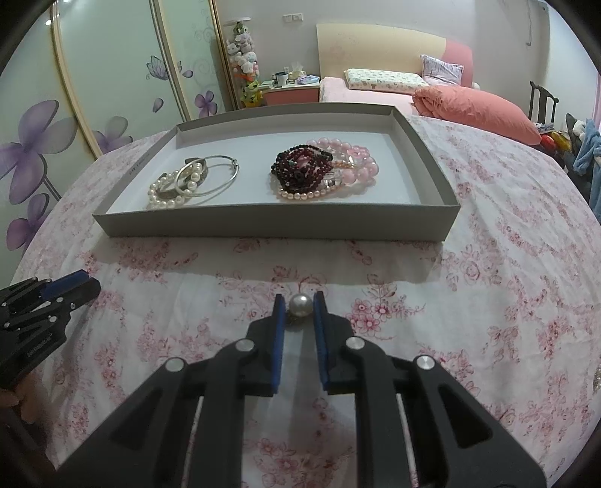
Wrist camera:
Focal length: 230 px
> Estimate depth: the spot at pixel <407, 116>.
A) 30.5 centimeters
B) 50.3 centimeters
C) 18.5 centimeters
A
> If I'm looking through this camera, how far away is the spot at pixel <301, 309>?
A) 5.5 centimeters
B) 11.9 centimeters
B
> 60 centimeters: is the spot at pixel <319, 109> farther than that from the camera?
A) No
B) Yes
A
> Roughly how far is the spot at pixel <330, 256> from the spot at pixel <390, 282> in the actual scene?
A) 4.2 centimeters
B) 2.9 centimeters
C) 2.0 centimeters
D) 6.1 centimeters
A
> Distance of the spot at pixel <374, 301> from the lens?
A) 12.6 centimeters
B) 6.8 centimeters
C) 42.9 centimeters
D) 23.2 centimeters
A
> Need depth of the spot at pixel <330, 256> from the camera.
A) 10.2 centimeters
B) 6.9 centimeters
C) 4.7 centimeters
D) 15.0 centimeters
D
